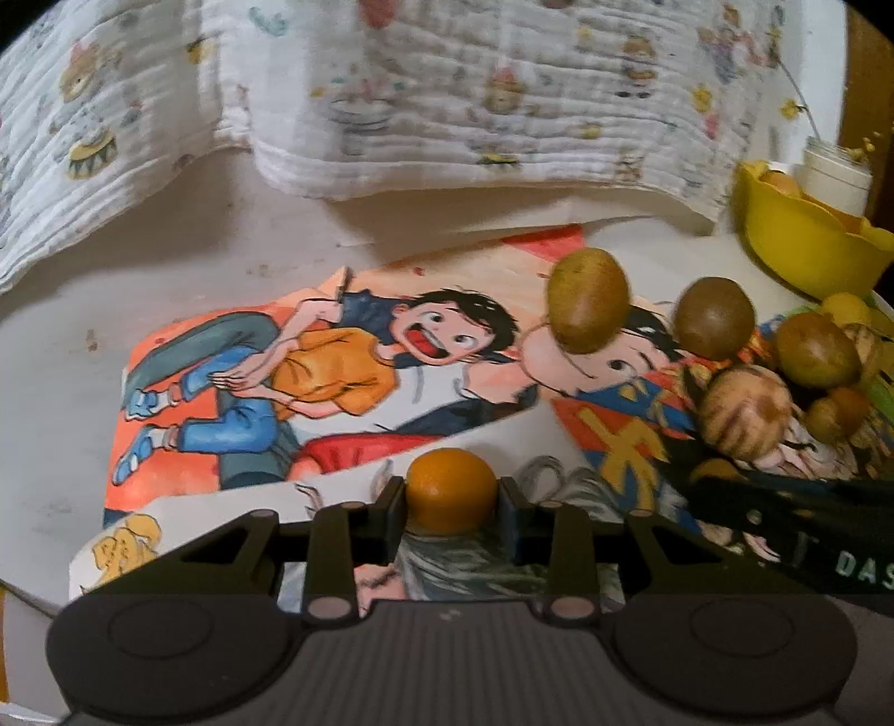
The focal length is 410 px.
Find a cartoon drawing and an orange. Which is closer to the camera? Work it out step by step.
Cartoon drawing: at (637, 66), depth ≈ 21.3 cm
Orange: at (451, 485), depth ≈ 13.7 cm
Compare the depths: 13.7 < 21.3
Answer: orange
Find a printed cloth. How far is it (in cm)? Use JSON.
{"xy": [346, 96], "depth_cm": 14.5}
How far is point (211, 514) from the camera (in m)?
0.153
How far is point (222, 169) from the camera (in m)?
0.197
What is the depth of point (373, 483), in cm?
17.6
